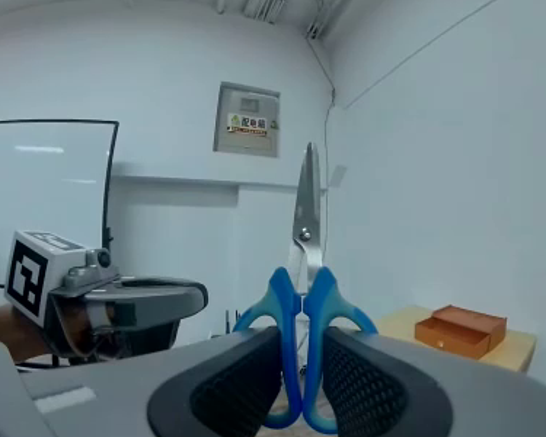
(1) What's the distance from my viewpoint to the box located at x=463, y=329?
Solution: ~52.0 centimetres
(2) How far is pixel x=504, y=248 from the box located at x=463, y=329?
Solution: ~35.6 centimetres
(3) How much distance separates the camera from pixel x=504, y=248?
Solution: ~55.4 centimetres
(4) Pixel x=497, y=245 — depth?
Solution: ~58.4 centimetres
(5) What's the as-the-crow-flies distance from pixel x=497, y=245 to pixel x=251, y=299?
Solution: ~146.4 centimetres
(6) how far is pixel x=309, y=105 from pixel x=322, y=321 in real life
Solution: ~187.3 centimetres
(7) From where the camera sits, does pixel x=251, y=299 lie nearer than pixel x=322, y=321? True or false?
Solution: False
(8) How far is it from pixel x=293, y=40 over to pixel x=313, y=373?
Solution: ~235.1 centimetres
